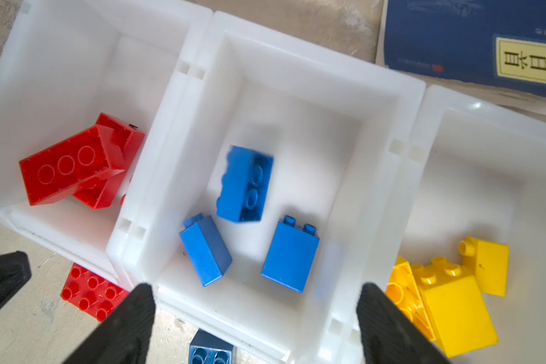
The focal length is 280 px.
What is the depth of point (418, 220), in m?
0.209
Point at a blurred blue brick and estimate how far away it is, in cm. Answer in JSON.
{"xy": [244, 183], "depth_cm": 19.8}
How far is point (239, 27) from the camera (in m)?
0.159
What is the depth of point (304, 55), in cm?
15.3
